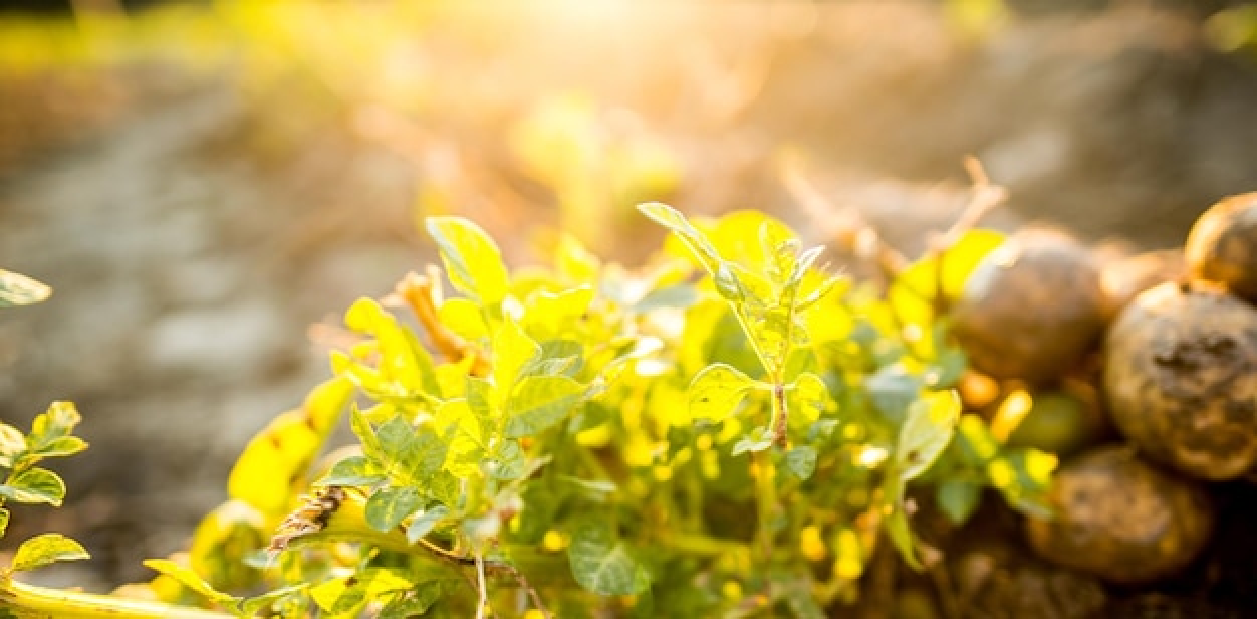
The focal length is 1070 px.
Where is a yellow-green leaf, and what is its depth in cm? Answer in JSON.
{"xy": [288, 449], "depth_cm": 42.1}
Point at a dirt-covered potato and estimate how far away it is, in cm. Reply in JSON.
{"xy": [1123, 519], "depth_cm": 40.5}
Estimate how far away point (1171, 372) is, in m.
0.39
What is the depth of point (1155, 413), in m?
0.39
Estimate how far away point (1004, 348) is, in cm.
42.8
